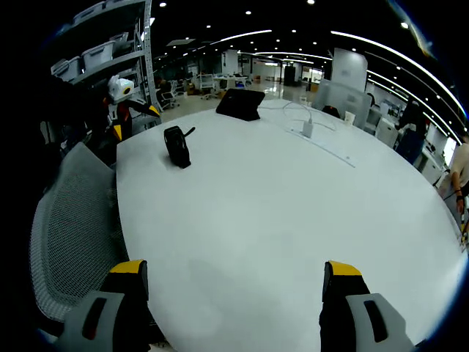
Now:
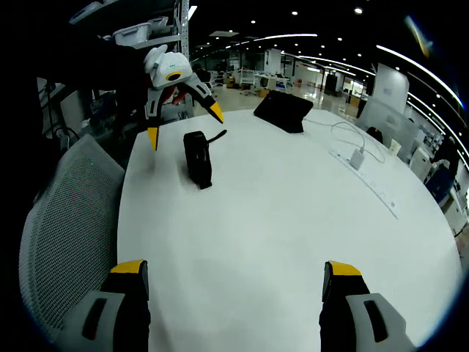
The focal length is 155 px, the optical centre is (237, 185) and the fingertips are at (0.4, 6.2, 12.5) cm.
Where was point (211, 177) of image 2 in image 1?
[189, 160]
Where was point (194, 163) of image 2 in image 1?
[174, 151]
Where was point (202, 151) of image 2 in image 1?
[180, 138]
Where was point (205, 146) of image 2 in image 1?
[182, 136]
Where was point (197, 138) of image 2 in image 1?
[175, 130]
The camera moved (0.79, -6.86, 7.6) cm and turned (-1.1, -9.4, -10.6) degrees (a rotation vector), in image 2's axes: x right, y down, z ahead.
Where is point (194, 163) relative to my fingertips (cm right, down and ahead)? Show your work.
In image 1: (174, 151)
Lens distortion: too large to triangulate
Depth ≈ 28.1 cm
Right of the camera ≈ -8.0 cm
Down from the camera ≈ -4.0 cm
Offset = (right, down, depth) - fingertips = (-8.0, -4.0, 28.1) - (0.4, 6.2, 12.5) = (-8.4, -10.2, 15.6) cm
Would closing now pinch that exact spot? no
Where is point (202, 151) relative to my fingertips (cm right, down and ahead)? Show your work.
In image 1: (180, 138)
Lens distortion: too large to triangulate
Depth ≈ 27.8 cm
Right of the camera ≈ -6.4 cm
Down from the camera ≈ -6.3 cm
Offset = (right, down, depth) - fingertips = (-6.4, -6.3, 27.8) - (0.4, 6.2, 12.5) = (-6.8, -12.5, 15.3) cm
Would closing now pinch that exact spot? no
